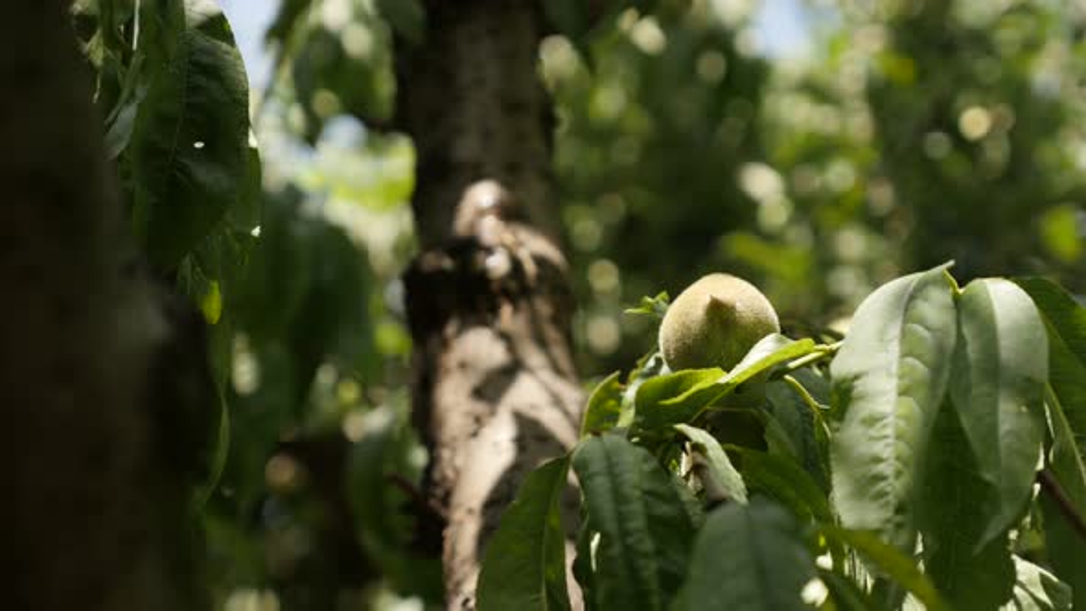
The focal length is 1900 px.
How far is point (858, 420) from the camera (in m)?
0.571
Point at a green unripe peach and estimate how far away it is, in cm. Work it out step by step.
Pixel: (715, 322)
Opposite edges: (661, 348), (768, 300)
Span in pixels = √((768 - 661)² + (348 - 300)²) = 117 px
Actual span ≈ 4.4 cm
Distance = focal length × actual span / span in pixels = 1900 × 4.4 / 117 = 71.5 cm
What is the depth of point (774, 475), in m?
0.628
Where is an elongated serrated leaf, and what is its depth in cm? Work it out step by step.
Pixel: (889, 400)
Opposite edges: (864, 529), (912, 275)
Span in pixels = √((912 - 864)² + (529 - 275)²) = 258 px
Actual span ≈ 7.8 cm
Distance = focal length × actual span / span in pixels = 1900 × 7.8 / 258 = 57.4 cm
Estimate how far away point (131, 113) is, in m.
0.628
